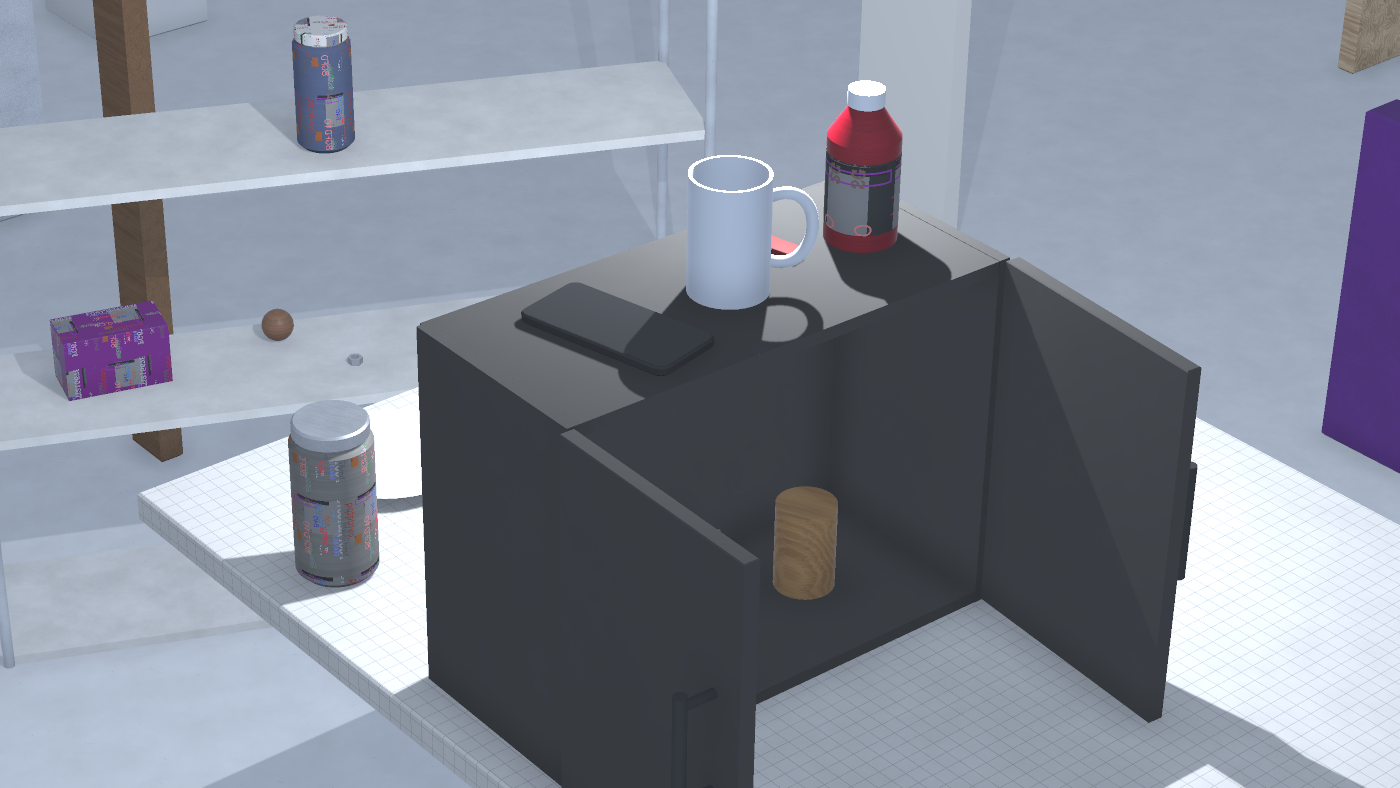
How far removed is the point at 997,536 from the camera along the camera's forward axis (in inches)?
99.45

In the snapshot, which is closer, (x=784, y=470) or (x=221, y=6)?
(x=784, y=470)

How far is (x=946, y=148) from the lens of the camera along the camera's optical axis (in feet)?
14.99

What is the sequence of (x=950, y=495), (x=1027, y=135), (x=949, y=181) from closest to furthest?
(x=950, y=495) → (x=949, y=181) → (x=1027, y=135)

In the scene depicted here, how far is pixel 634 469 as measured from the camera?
2518 millimetres

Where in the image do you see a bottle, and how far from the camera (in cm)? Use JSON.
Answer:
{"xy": [862, 173], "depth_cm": 238.2}

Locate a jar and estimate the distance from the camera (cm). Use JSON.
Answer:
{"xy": [333, 493], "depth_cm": 252.2}

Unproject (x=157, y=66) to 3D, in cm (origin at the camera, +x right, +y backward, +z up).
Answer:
(-93.8, -523.1, 56.6)

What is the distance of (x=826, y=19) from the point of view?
545.6 cm

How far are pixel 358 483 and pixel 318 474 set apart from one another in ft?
0.12

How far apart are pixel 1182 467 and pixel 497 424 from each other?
522 millimetres

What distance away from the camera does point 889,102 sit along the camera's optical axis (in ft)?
15.22

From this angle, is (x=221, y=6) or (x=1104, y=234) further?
(x=221, y=6)

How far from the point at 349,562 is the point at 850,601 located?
16.72 inches

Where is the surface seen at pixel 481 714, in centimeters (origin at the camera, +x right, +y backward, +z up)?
(-17.4, -241.1, -25.5)

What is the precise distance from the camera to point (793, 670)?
2462 mm

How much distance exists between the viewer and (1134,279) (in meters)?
4.61

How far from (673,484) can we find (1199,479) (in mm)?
514

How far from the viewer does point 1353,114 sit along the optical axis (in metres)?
5.14
